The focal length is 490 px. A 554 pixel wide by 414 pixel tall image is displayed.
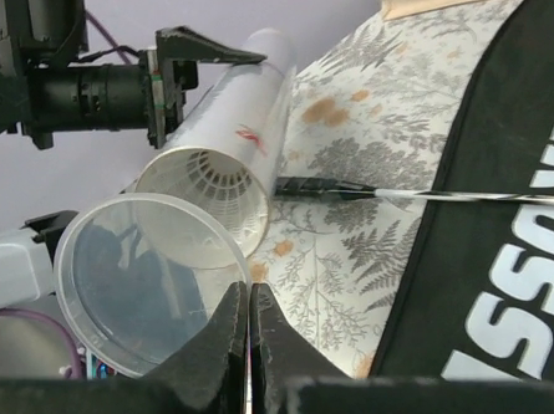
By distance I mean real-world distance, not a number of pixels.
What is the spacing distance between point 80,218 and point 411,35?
0.563 meters

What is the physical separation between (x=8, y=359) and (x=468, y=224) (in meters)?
0.583

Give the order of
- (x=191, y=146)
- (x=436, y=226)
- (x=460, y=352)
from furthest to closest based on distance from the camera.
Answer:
1. (x=436, y=226)
2. (x=460, y=352)
3. (x=191, y=146)

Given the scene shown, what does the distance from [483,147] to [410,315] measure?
6.42 inches

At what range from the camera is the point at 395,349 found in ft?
1.086

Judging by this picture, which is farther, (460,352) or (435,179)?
(435,179)

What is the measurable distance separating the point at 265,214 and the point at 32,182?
0.599 metres

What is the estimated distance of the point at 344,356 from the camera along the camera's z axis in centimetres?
36.1

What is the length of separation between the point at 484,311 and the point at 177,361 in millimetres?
284

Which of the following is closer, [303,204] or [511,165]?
[511,165]

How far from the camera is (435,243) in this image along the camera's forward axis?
0.375 meters

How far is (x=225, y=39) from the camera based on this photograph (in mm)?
706

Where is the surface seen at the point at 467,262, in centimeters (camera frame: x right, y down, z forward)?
(13.5, 4.0, 35.1)

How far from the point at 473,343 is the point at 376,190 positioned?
16.6cm

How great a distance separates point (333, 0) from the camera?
72.9cm

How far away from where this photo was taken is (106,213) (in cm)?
14.6

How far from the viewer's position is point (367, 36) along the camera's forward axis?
2.202 ft

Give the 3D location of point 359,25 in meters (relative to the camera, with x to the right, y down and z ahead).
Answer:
(0.121, -0.270, 0.746)

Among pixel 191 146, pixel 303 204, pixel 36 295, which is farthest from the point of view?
pixel 303 204

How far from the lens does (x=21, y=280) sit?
401 mm

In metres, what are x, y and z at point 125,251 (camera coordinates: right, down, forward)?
(-0.052, 0.015, 0.163)

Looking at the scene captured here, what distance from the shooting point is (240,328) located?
0.105 metres

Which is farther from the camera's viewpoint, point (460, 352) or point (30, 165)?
point (30, 165)
